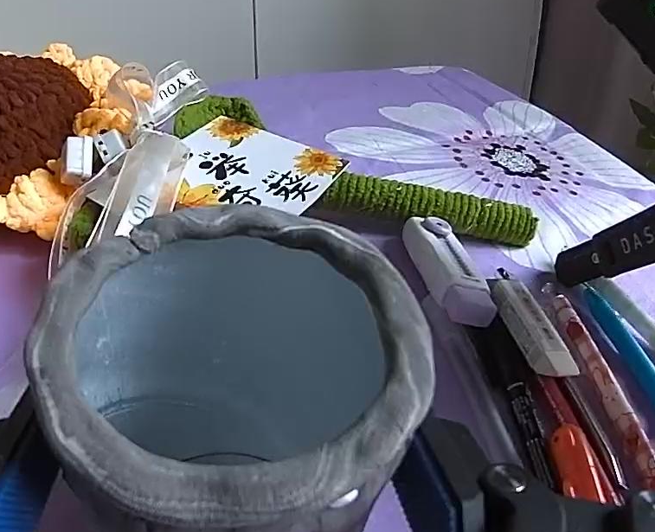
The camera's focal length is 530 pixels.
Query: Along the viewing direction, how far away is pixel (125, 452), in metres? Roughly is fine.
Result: 0.06
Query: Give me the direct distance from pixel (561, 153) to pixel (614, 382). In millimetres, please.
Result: 244
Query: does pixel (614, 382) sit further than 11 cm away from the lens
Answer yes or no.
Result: yes
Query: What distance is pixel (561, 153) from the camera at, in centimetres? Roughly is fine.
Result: 39
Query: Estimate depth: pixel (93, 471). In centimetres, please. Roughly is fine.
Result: 6
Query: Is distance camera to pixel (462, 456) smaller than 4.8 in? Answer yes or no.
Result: yes
